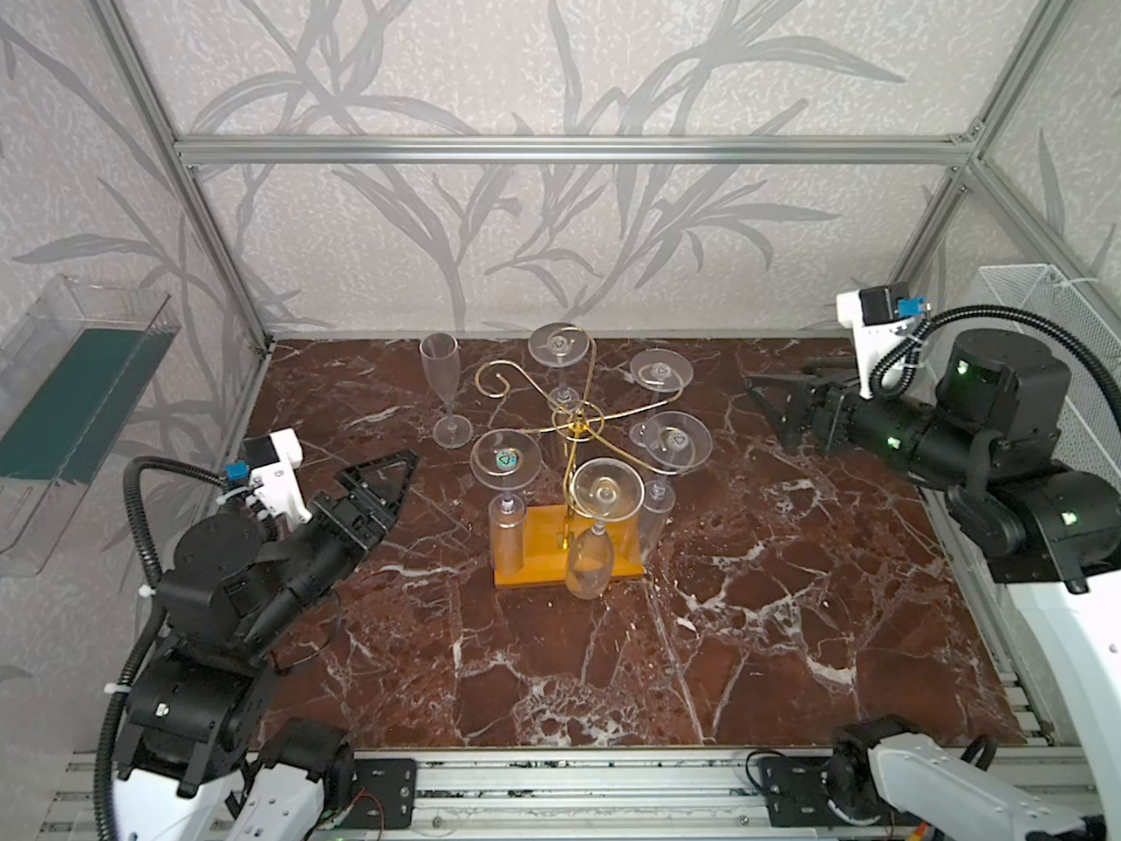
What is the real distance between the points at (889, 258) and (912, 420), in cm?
76.6
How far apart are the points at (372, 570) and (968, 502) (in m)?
0.753
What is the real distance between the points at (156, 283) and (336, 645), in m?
0.590
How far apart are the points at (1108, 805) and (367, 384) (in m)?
1.053
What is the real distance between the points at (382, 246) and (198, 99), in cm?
33.9
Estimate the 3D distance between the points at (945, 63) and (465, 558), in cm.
97.4
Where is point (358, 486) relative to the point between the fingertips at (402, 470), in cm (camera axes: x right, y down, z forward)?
-1.7, 0.2, -9.2
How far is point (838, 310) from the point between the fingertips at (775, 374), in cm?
10.5
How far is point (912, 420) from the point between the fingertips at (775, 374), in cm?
14.5
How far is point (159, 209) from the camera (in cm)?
96.1
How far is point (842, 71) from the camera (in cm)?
90.8
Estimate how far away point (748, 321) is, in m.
1.274
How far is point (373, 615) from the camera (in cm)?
89.5
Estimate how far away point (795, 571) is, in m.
0.940
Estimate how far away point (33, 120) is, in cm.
72.9
